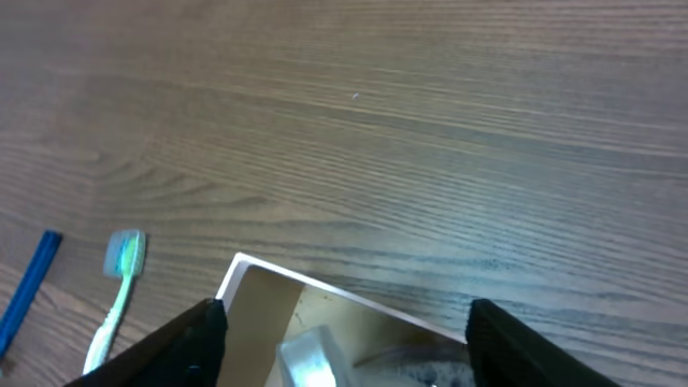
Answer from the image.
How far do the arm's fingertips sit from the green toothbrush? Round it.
25cm.
